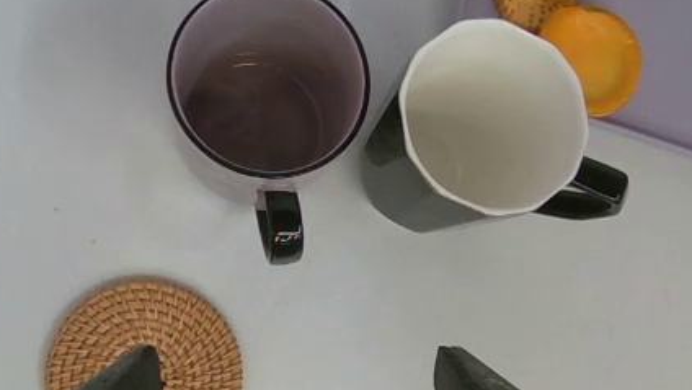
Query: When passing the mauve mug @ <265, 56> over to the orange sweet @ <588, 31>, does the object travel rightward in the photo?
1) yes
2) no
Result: 1) yes
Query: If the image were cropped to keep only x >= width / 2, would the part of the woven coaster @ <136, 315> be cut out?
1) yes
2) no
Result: 1) yes
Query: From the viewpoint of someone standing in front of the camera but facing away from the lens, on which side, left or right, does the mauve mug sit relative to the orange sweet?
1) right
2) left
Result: 2) left
